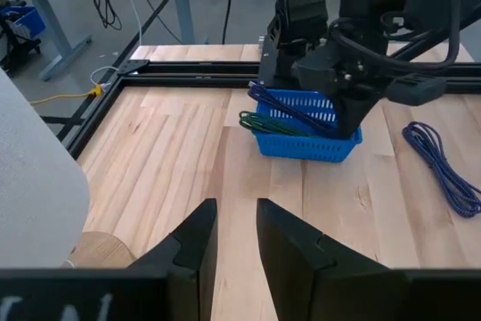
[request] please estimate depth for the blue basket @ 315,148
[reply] 16.6 in.
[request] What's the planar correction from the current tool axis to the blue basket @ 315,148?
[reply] 5.5 in right, 2.7 in down.
